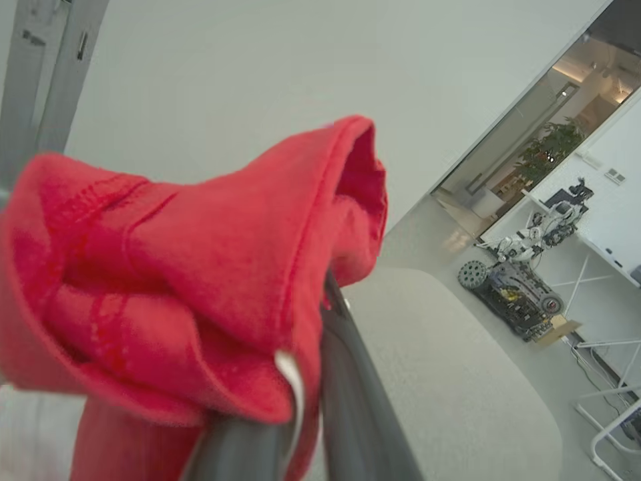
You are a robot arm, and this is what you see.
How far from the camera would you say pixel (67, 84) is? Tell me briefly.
From the lens, pixel (67, 84) is about 380 millimeters away.
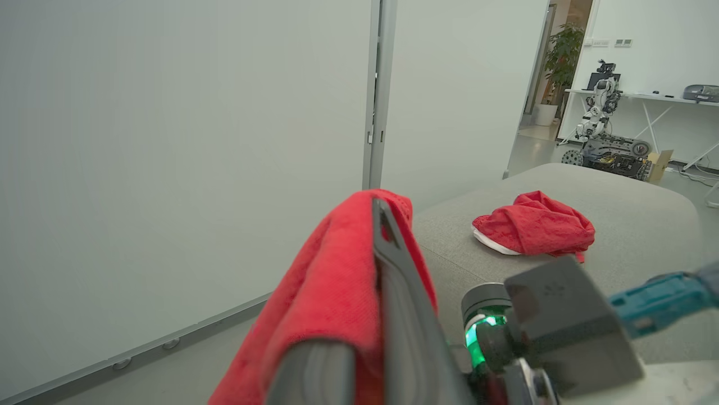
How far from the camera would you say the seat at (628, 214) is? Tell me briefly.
From the lens, the seat at (628, 214) is about 652 millimeters away.
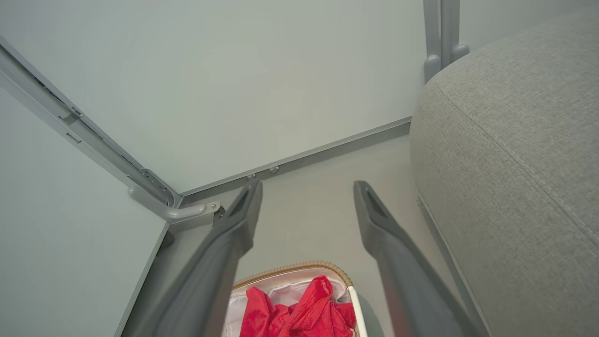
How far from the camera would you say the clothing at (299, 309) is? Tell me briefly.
From the lens, the clothing at (299, 309) is about 351 millimeters away.
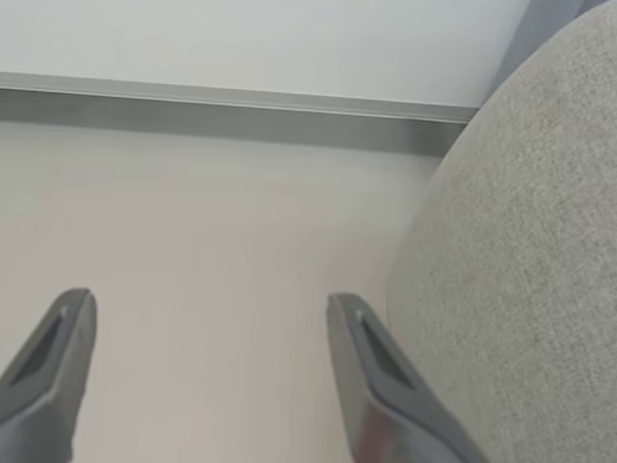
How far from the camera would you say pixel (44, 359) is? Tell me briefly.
From the lens, pixel (44, 359) is about 88 millimeters away.
